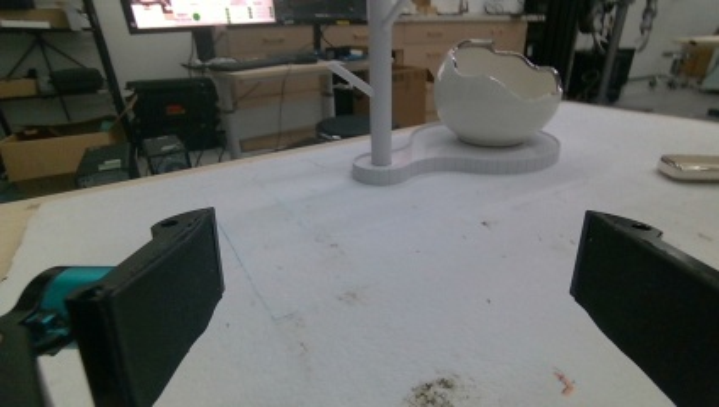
The camera is separated from the spot at pixel <601, 51> by 11.0 feet.
The spot at pixel <328, 163> and the spot at pixel <329, 109> differ in depth, and the closer of them is the spot at pixel <328, 163>.
The spot at pixel <329, 109> and the spot at pixel <228, 46> are 2.5 feet apart.
Out of the spot at pixel <238, 117> and the spot at pixel <194, 99>, the one further from the camera is the spot at pixel <194, 99>.
Seen from the camera, the spot at pixel <228, 46> lies at a depth of 7.3 feet.
The depth of the spot at pixel <284, 48> is 7.7 feet.
